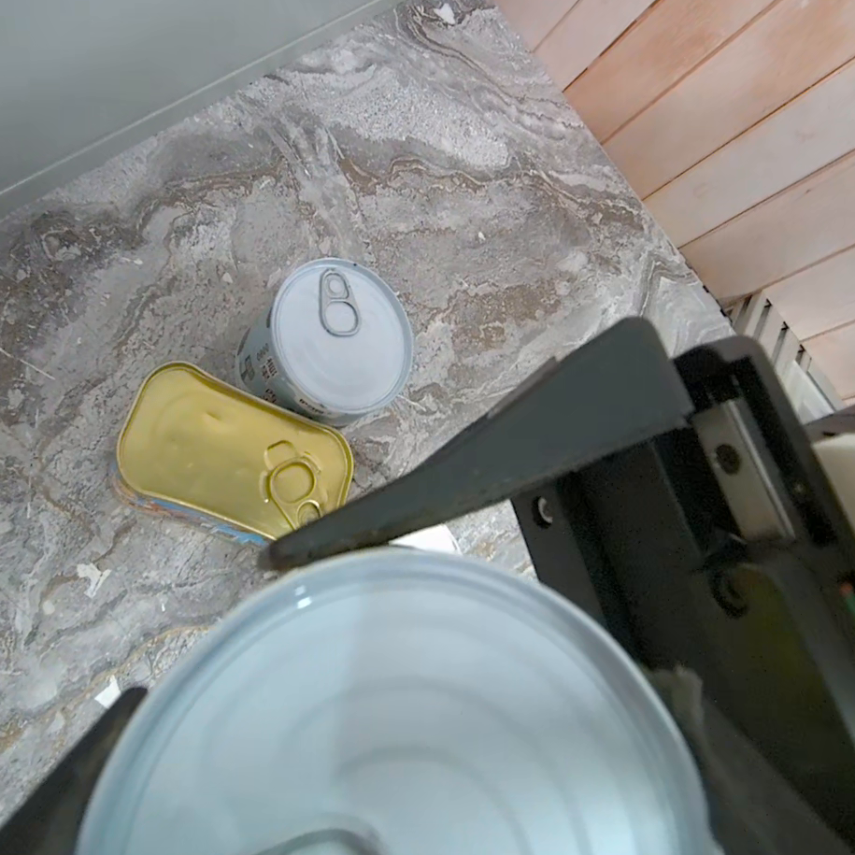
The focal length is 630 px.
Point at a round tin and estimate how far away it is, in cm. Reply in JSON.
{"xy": [342, 341], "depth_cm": 30.5}
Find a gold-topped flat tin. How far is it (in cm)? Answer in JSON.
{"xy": [235, 472], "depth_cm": 27.1}
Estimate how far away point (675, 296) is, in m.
0.572
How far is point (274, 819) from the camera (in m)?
0.071
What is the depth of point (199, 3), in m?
0.283
